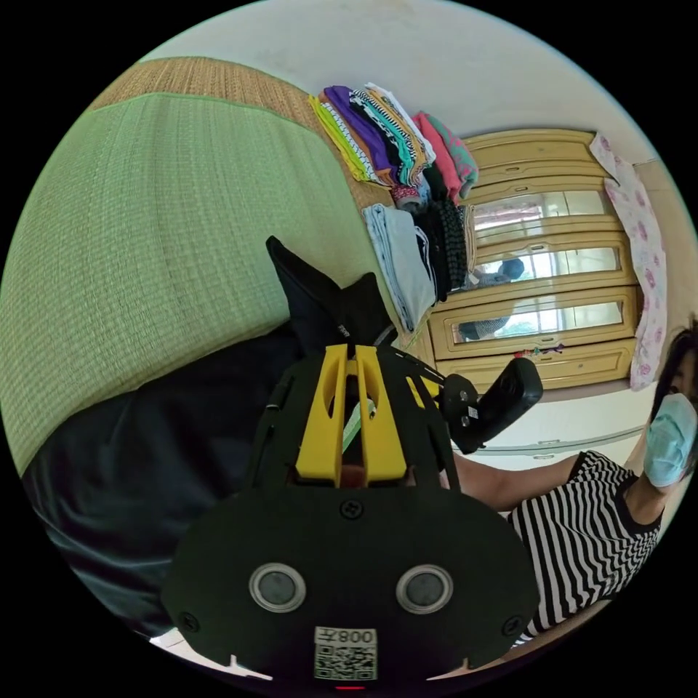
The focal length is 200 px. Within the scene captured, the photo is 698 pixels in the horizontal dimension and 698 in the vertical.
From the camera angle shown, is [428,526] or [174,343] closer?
[428,526]

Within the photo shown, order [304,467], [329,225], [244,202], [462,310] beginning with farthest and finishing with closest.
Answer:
[462,310]
[329,225]
[244,202]
[304,467]

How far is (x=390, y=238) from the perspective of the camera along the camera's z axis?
0.555m

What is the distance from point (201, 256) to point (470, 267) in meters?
1.005

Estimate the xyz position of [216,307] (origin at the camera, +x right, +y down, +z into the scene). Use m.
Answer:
(-0.166, -0.059, 0.213)

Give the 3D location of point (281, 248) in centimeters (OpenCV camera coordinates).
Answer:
(-11.5, -17.3, 29.0)

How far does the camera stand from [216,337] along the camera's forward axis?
0.212 m

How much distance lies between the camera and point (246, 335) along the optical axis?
249 mm

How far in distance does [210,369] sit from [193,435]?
0.074 m

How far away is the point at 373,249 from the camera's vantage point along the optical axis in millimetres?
562

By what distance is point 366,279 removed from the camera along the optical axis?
49.4cm

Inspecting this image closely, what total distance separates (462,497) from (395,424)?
0.037 m

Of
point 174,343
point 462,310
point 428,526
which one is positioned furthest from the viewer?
point 462,310

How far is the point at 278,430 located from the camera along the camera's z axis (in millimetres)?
74

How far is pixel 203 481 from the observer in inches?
6.38

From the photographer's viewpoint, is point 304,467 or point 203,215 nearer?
point 304,467

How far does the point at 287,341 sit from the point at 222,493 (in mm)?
219

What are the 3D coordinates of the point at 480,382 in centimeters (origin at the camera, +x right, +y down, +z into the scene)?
(110.7, 22.9, 156.7)

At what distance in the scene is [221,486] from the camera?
0.580 ft

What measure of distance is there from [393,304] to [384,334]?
0.464ft

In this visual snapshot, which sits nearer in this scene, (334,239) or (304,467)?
(304,467)

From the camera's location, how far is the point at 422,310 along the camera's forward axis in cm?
76.3

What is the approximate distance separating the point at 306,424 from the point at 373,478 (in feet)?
0.107
